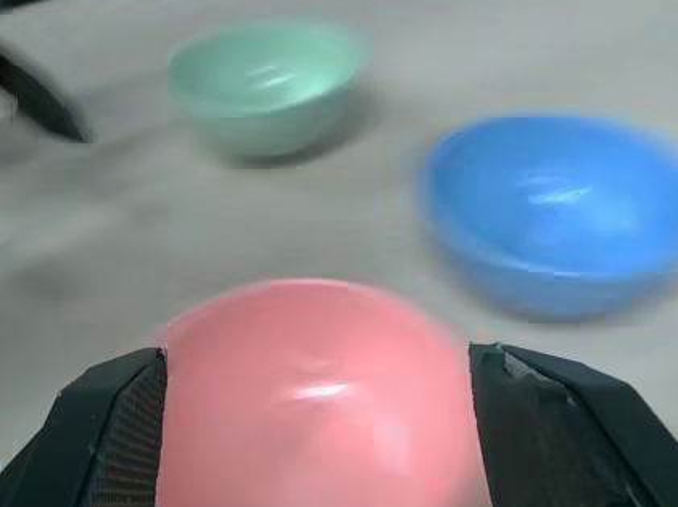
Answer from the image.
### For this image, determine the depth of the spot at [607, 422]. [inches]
2.8 inches

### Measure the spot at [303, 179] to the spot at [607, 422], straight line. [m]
0.350 meters

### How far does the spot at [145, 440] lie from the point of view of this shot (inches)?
3.2 inches

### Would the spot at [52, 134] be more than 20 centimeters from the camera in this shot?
yes

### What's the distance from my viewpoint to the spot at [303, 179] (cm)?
41.1 centimeters

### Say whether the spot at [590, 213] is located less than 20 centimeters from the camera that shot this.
no

